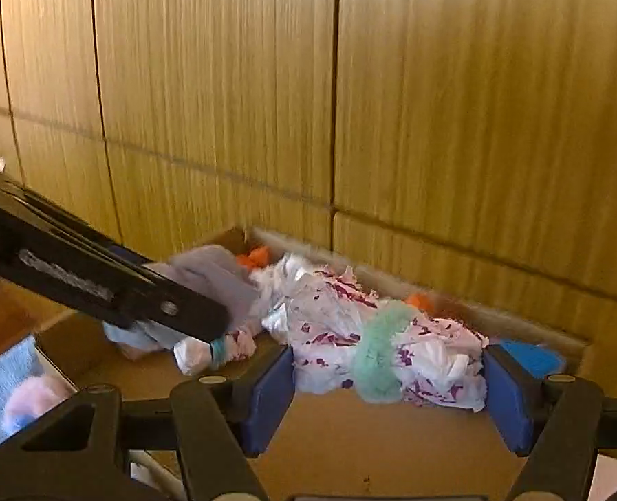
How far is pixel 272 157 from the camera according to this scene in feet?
1.301

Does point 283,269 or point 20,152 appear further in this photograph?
point 20,152

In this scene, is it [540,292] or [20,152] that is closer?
[540,292]

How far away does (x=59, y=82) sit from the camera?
58.6 centimetres

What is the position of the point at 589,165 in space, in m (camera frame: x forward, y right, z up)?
(0.245, 0.152, 0.046)

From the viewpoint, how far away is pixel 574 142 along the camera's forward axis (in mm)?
246

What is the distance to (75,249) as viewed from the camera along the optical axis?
145 millimetres

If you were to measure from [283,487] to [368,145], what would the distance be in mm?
221

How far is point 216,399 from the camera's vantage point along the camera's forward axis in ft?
0.321

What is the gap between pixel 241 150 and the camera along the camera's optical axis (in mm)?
416

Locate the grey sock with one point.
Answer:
(214, 275)

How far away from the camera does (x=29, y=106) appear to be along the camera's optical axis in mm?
678

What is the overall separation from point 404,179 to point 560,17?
146 millimetres

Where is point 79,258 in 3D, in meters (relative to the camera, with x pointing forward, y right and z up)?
(0.147, -0.071, -0.003)

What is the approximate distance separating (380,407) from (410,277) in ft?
0.330

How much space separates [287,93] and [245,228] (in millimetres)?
132

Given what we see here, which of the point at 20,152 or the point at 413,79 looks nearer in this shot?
the point at 413,79

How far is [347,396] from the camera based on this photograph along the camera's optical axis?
314mm
